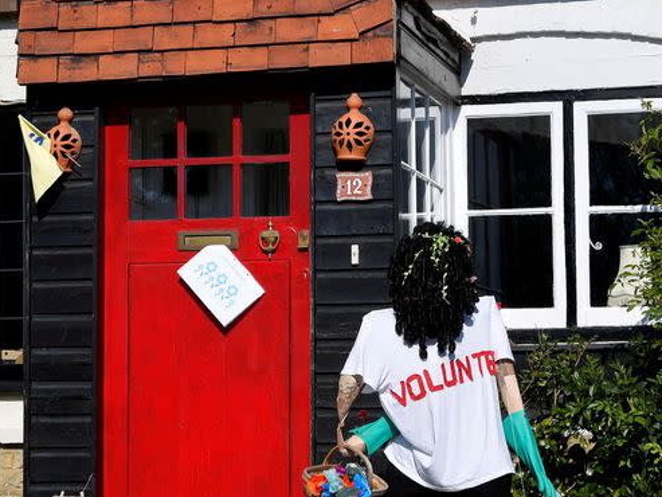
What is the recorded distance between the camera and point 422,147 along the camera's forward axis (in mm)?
9227

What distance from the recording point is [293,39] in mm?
8670

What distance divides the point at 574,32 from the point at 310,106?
6.29 feet

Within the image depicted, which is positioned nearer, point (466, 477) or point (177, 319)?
point (466, 477)

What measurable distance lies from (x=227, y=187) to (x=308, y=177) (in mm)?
482

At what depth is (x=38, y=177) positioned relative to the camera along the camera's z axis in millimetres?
8965

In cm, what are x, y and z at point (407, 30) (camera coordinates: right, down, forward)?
(41, -117, 875)

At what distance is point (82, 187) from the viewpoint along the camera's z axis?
8953 mm

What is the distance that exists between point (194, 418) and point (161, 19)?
7.19ft

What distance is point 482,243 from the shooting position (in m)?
9.91

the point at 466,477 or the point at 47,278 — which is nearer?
the point at 466,477

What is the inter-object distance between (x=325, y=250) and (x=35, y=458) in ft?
6.54

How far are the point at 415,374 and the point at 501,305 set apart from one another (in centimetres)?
261

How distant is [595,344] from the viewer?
9.31 metres

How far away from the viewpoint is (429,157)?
9.36 meters

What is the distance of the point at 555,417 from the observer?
336 inches

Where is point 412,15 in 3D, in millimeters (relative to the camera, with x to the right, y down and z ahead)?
(446, -1269, 8852)

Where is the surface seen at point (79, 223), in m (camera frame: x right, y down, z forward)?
(-1.39, -0.14, 8.94)

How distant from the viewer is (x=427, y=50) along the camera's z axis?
9147 millimetres

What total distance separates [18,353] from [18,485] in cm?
86
